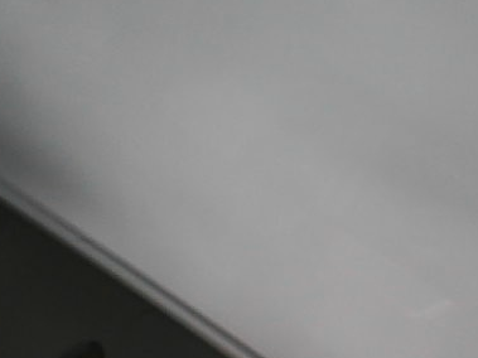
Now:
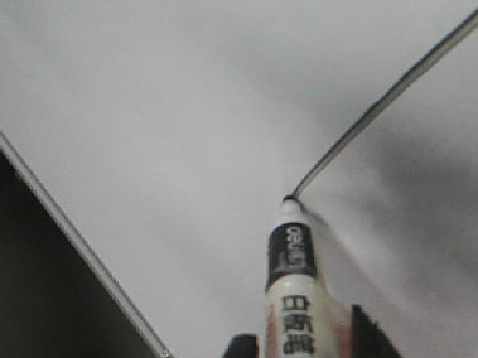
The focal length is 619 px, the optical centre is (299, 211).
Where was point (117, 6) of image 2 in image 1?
out of view
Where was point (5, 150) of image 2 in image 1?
out of view
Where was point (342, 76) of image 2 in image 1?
out of view
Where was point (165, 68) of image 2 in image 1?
out of view
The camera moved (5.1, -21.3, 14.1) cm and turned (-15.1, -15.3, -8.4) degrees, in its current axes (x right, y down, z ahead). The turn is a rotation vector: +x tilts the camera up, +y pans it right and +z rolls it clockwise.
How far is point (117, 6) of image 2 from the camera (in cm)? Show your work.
Same point in image 1: out of view, so can't triangulate
Depth ≈ 24.2 cm
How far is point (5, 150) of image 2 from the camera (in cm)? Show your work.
Same point in image 1: out of view, so can't triangulate
Depth ≈ 43.6 cm
